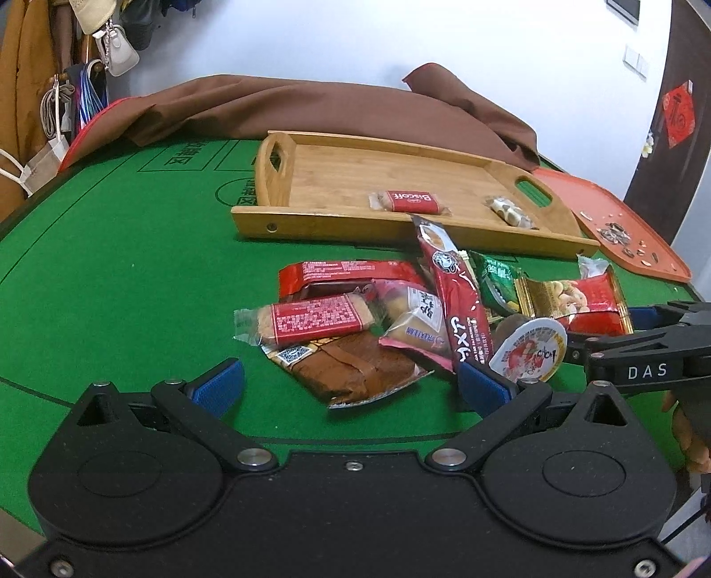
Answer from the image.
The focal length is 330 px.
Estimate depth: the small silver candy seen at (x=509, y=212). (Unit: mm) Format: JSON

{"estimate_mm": 324}

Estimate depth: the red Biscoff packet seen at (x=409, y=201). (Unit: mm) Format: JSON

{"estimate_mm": 308}

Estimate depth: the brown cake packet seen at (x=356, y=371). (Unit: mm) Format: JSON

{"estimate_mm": 149}

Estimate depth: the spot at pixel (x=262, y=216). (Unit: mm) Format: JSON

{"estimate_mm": 239}

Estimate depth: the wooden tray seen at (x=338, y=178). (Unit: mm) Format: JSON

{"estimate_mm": 353}

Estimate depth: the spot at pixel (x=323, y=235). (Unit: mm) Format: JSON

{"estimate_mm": 259}

